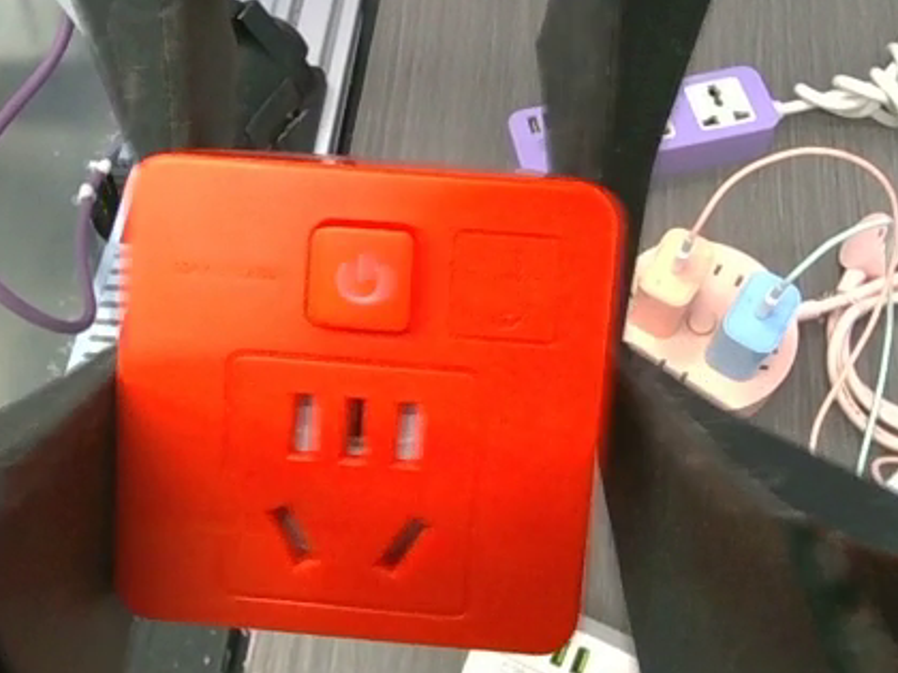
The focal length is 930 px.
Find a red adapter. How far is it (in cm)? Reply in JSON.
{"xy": [368, 330], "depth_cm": 11.0}
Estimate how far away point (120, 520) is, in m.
0.11
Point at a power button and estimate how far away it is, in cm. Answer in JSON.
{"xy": [362, 257], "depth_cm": 10.9}
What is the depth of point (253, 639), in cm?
46.5
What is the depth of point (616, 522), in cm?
11.8
